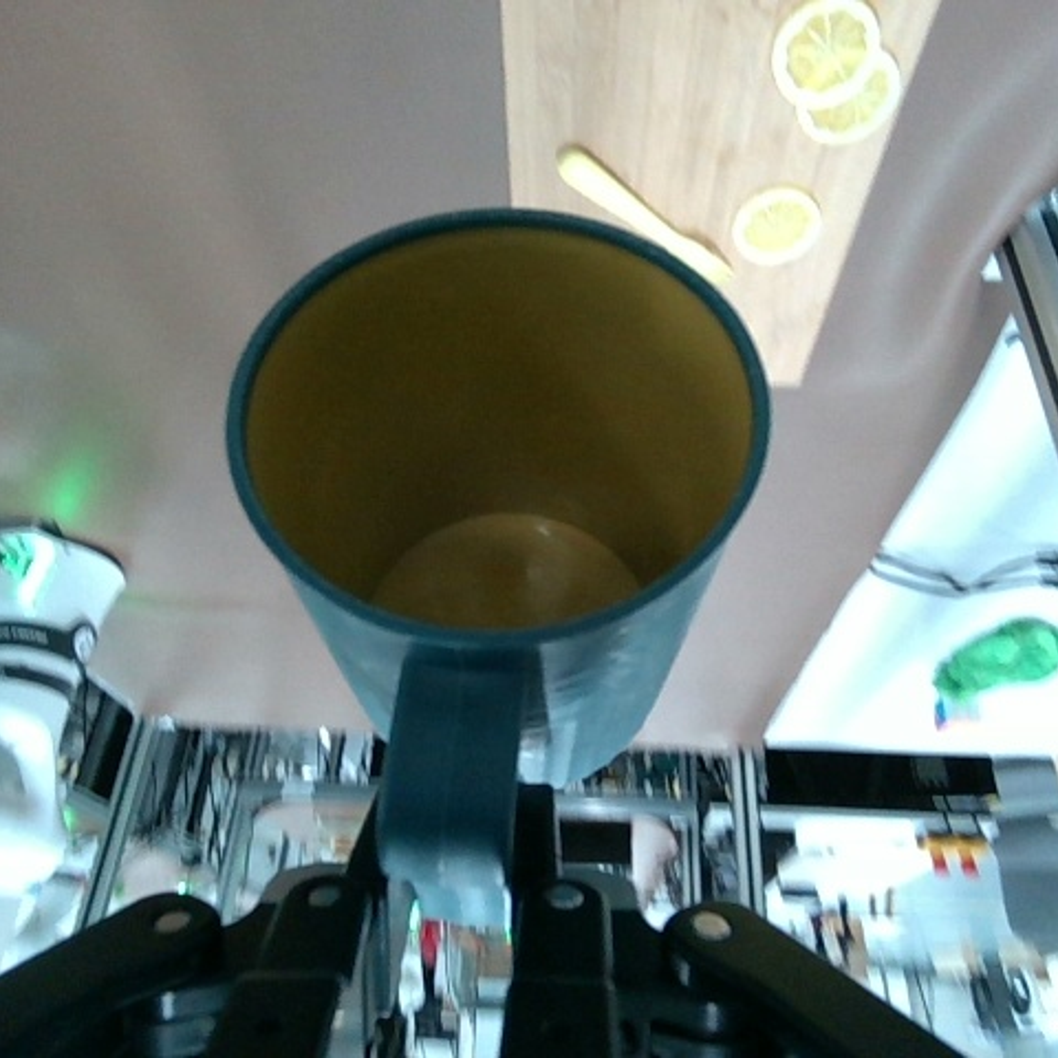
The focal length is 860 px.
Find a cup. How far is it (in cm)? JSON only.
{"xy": [501, 463], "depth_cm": 20.1}
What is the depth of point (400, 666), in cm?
12.1
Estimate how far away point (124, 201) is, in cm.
61.9
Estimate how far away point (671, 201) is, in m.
0.58
